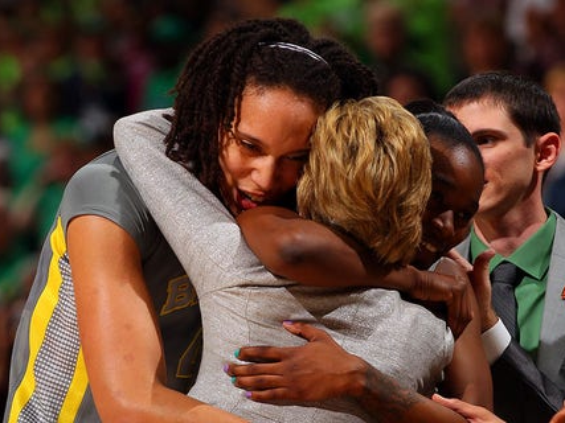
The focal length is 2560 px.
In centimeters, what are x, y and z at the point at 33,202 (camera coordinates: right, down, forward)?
(-158, -5, 1629)

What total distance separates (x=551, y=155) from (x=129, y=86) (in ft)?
35.5

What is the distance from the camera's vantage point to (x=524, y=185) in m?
7.29

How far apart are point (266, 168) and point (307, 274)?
462 millimetres

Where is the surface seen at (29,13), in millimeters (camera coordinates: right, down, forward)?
(-2022, -1583, 20490)

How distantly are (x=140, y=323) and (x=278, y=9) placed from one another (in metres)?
12.0

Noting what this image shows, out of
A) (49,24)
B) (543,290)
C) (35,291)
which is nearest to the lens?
(35,291)

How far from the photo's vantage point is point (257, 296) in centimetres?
496

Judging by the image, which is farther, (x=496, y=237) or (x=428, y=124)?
(x=496, y=237)

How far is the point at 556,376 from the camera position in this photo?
6665 mm

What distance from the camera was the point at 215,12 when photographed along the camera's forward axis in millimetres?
17979

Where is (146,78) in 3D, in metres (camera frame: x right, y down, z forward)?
(-0.95, -0.93, 17.83)

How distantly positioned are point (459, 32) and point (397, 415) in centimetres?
1049

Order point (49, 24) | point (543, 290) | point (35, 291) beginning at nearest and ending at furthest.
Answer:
point (35, 291) < point (543, 290) < point (49, 24)

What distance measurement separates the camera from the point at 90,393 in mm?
5594

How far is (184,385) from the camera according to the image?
5.79 meters

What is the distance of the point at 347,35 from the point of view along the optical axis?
15.9 m

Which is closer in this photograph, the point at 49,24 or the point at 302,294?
the point at 302,294

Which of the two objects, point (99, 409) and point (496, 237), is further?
point (496, 237)

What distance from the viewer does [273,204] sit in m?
5.48

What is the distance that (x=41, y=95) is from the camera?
1784 centimetres

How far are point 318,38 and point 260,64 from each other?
451mm

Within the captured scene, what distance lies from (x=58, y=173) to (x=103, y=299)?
435 inches
